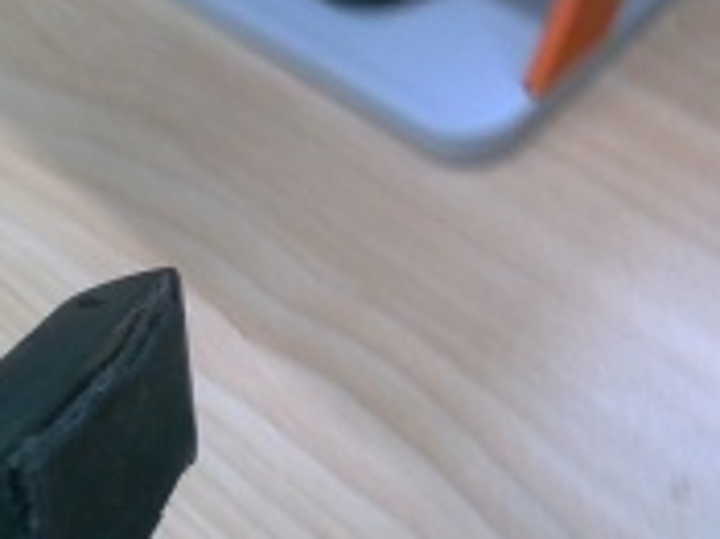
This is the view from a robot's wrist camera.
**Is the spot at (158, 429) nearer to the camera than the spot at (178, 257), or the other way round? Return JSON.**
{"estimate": "spot at (158, 429)"}

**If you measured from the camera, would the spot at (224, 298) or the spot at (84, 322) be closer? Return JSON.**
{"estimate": "spot at (84, 322)"}

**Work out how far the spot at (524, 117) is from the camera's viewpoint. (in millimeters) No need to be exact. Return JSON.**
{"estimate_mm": 277}

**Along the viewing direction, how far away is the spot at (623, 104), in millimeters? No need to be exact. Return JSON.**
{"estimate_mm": 288}

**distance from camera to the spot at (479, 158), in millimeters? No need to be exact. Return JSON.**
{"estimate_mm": 284}

